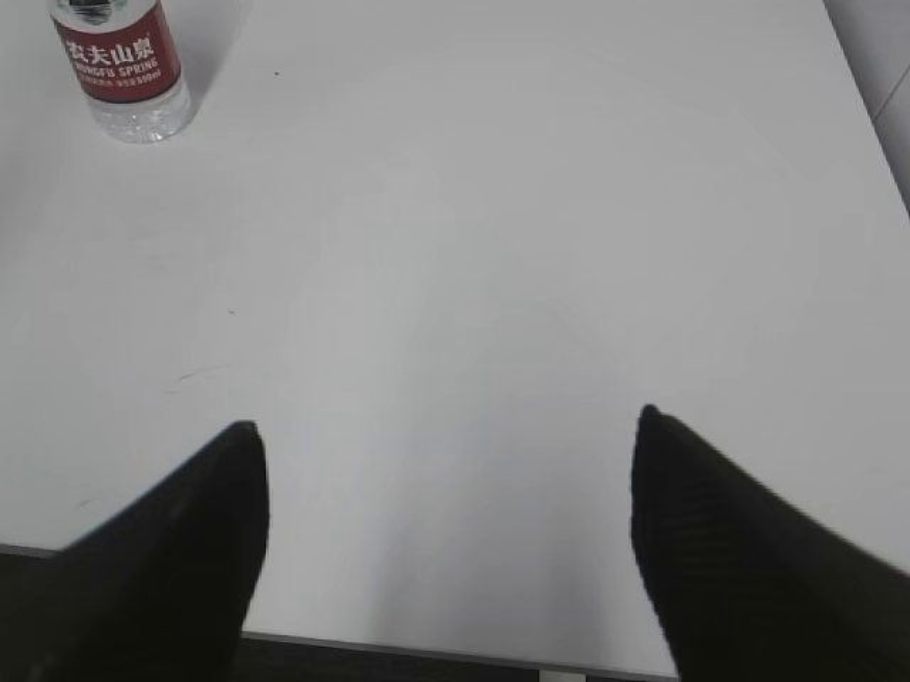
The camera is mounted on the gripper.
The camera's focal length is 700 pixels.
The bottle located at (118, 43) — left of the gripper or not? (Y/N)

Y.

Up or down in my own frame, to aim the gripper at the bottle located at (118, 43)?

Up.

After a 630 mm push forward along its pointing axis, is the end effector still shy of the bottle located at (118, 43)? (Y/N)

N.

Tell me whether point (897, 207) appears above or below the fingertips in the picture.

Above.

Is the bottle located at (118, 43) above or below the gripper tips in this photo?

Above.

